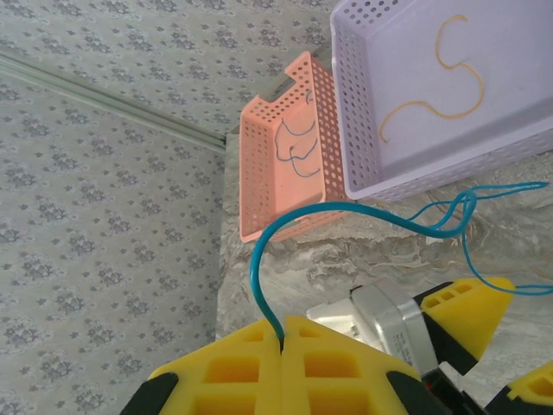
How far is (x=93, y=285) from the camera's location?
0.685m

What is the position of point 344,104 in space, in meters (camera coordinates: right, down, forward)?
(0.096, -0.150, 0.486)

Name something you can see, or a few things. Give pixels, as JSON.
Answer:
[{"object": "blue cable", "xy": [364, 204]}]

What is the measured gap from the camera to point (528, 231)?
0.341 metres

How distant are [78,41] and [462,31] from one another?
0.688 meters

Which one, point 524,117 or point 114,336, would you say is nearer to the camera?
point 524,117

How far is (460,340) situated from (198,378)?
0.772 feet

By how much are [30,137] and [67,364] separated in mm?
458

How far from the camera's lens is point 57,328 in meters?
0.625

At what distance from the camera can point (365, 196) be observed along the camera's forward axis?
41.0cm

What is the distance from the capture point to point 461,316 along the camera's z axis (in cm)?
23.4

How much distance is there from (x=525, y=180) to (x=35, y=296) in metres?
0.783

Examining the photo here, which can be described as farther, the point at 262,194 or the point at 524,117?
the point at 262,194

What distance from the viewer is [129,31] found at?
64.5 cm

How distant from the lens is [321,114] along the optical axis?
0.531m

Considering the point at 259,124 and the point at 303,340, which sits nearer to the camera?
the point at 303,340

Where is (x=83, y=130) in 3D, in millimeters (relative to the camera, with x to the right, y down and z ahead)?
(-442, -177, 762)

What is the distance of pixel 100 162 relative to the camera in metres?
0.767
